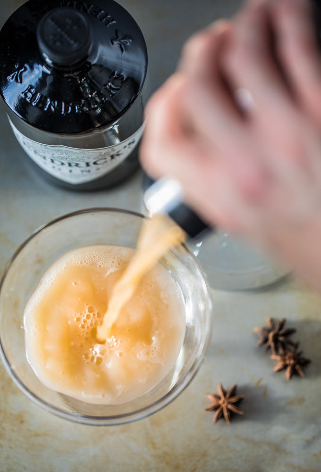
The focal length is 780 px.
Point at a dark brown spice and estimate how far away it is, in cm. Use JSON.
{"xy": [224, 403], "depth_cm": 47.8}
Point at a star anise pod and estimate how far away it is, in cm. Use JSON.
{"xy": [275, 336], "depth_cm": 48.9}
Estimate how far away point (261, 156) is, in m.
0.29
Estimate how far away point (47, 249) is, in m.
0.48
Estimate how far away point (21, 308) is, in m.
0.47
